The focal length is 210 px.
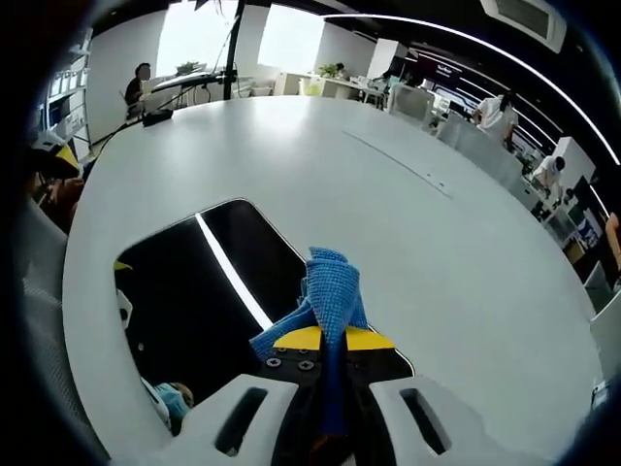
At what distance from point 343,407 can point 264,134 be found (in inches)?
16.06

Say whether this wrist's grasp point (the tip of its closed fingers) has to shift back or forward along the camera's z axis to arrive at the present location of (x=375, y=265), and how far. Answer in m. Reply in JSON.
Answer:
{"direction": "forward", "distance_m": 0.053}

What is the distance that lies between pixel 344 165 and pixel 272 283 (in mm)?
233

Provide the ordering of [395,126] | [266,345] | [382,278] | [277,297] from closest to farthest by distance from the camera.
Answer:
[266,345], [277,297], [382,278], [395,126]

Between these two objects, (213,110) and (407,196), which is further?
(213,110)

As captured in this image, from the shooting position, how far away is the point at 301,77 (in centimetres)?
360.9

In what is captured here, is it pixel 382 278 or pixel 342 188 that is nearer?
pixel 382 278

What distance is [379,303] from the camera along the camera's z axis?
154mm

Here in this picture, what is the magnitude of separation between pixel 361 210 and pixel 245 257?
14.2 cm

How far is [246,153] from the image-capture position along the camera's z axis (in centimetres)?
28.0

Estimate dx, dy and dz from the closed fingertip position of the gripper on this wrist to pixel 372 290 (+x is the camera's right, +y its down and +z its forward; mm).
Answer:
(29, -10, 34)

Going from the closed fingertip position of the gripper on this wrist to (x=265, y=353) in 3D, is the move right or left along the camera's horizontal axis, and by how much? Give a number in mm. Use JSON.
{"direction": "left", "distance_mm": 47}

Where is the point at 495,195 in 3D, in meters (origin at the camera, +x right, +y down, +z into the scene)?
(0.555, -0.130, 0.475)

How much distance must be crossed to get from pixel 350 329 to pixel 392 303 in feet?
0.236

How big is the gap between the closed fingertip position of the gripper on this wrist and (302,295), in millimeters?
32

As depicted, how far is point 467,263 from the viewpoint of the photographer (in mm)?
212

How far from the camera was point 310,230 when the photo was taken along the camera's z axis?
0.639 ft

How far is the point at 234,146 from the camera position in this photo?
0.294 m

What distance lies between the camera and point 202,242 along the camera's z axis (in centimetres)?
15.4

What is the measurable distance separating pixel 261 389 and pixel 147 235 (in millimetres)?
185

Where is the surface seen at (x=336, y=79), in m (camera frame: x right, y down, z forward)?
(0.276, -3.230, 3.301)

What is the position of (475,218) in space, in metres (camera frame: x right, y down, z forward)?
(0.288, -0.032, 0.306)

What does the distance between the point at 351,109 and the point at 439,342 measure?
0.869m

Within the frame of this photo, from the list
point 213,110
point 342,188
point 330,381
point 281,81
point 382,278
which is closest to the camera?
point 330,381

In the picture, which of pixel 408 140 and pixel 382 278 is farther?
pixel 408 140

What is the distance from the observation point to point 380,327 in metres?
0.139

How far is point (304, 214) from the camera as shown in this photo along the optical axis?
8.23 inches
